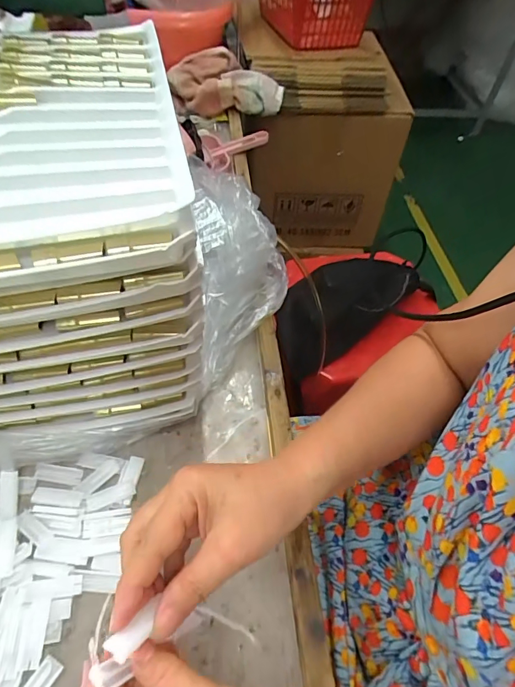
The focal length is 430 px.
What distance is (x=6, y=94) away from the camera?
12.81 inches

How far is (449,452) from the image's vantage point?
0.323 metres

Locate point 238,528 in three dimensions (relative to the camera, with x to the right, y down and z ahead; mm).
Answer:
(-11, 104, 241)

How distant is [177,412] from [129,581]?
0.173 m

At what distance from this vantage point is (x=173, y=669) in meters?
0.219

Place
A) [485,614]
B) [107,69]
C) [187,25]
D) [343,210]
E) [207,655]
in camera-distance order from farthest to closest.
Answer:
[343,210] > [187,25] > [107,69] > [207,655] > [485,614]

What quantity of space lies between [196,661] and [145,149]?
366 millimetres

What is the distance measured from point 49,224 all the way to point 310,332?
1.527 feet

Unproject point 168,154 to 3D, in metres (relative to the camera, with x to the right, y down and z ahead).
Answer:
(-0.061, -0.131, 0.296)

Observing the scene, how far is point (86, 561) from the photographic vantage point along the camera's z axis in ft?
1.106

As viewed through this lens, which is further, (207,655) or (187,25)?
(187,25)

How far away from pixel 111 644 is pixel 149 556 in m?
0.043

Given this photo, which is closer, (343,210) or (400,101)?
(400,101)

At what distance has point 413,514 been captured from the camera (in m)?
0.331

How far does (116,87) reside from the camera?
34.9 cm

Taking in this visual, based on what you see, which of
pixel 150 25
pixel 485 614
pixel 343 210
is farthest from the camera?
pixel 343 210

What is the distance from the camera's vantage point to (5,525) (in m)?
0.339

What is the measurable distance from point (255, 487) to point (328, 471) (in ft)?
0.186

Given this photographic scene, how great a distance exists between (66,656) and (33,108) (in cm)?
40.1

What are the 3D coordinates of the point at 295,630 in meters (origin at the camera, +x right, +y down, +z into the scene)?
(0.029, 0.215, 0.321)

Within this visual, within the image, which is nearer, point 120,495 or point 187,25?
point 120,495

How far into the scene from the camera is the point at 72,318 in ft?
0.931

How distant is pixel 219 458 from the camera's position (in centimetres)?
40.4
